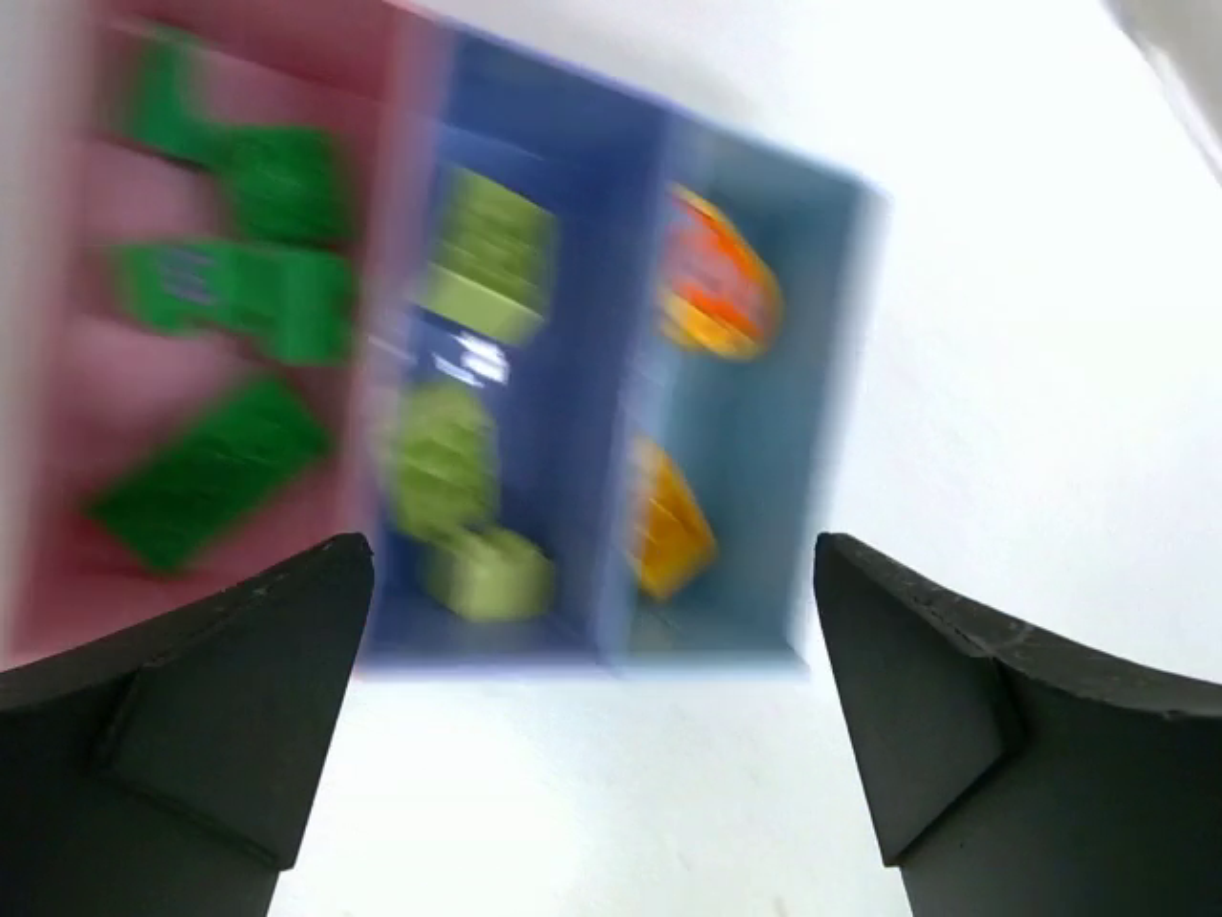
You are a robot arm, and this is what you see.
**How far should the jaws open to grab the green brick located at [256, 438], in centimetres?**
3.0 cm

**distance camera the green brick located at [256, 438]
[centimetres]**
22.6 cm

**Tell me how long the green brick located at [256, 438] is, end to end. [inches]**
2.5 in

